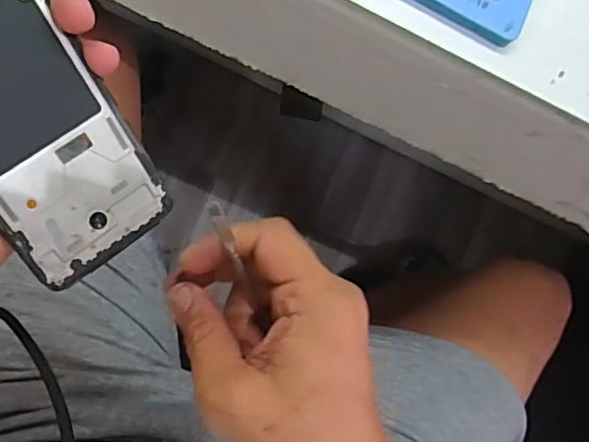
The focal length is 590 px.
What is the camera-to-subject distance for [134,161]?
0.274m

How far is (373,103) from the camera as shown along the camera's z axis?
416mm

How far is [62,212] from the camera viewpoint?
10.14 inches

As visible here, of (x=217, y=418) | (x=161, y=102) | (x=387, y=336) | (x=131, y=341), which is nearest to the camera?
(x=217, y=418)

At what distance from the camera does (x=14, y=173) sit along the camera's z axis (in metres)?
0.244

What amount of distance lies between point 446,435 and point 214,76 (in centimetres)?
76.4

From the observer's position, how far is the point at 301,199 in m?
1.130

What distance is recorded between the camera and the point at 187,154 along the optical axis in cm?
104.7

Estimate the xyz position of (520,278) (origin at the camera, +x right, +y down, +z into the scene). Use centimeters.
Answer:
(21.6, 5.9, 59.2)

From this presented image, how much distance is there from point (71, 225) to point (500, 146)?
11.09 inches

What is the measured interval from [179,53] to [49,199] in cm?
82.9

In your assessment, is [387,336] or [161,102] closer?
[387,336]

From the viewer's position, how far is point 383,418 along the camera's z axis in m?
0.482

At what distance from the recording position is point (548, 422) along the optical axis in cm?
109.1

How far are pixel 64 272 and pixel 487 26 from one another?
0.808 ft

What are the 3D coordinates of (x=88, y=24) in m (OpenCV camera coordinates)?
(-0.087, -0.080, 0.247)

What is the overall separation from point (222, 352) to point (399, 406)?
0.281 m

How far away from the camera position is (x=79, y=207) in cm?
26.2

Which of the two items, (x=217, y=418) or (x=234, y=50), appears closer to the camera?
(x=217, y=418)

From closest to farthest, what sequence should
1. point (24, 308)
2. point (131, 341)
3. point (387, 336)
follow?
1. point (24, 308)
2. point (131, 341)
3. point (387, 336)

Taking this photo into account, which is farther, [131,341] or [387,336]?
[387,336]

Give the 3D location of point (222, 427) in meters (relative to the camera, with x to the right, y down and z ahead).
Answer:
(-0.031, 0.088, 0.241)

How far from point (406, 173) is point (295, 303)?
3.067 ft
